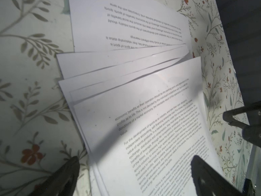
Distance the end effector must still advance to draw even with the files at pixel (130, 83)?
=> Roughly 2.7 inches
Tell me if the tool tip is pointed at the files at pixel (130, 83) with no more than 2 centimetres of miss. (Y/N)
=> N
